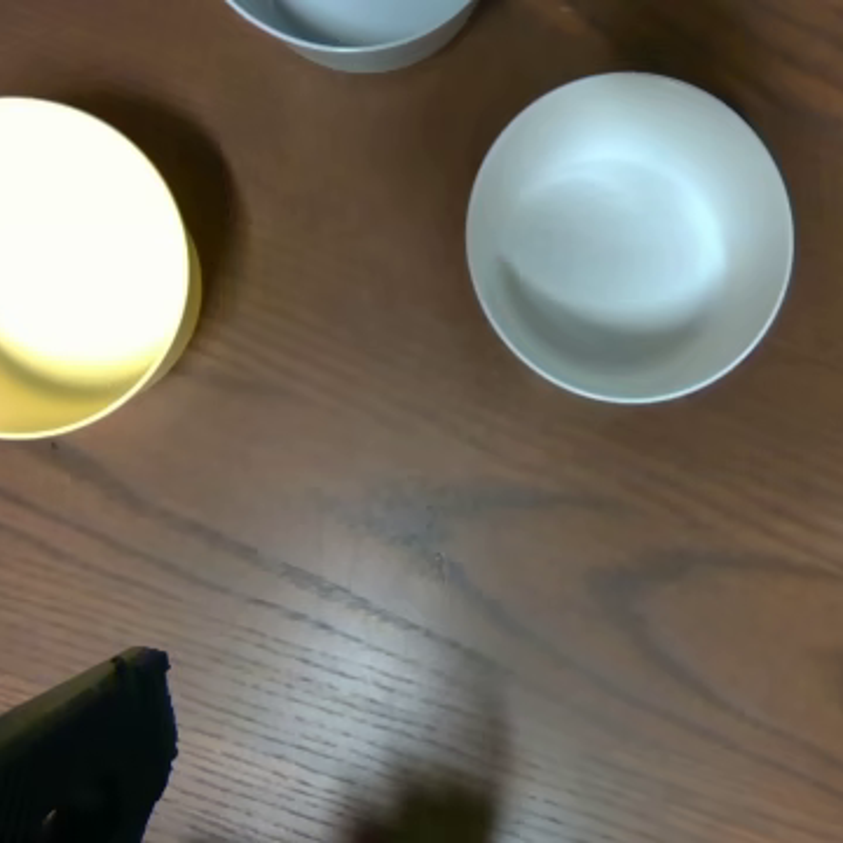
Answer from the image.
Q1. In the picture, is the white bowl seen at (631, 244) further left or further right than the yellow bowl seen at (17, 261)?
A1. right

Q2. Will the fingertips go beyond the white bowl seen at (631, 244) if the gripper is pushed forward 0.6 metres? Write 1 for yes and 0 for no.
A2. 1

